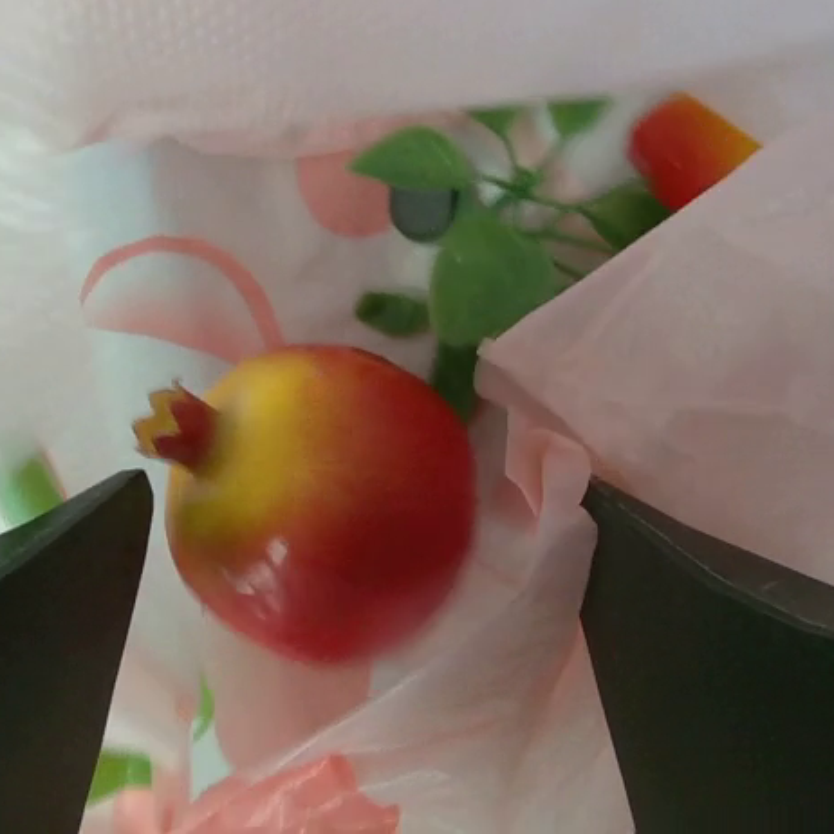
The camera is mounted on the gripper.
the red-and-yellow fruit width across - 6.3 cm
